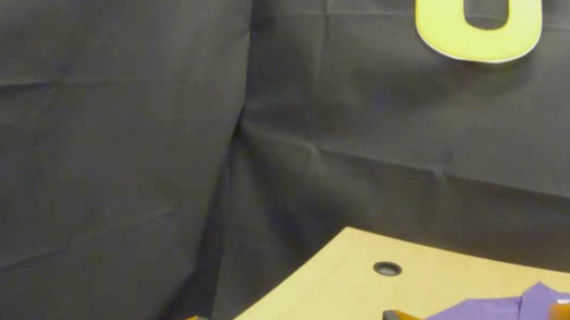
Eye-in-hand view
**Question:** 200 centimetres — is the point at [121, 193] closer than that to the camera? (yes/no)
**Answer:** yes

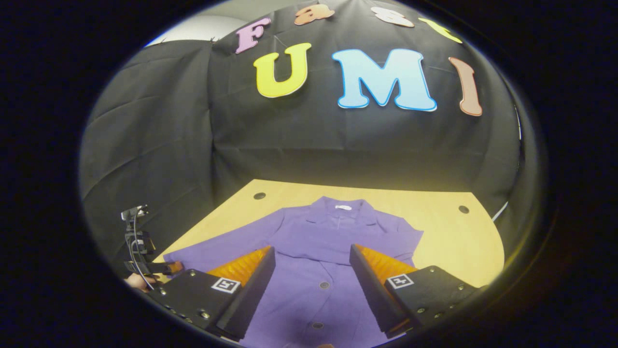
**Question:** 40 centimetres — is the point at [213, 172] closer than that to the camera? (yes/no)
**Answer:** no

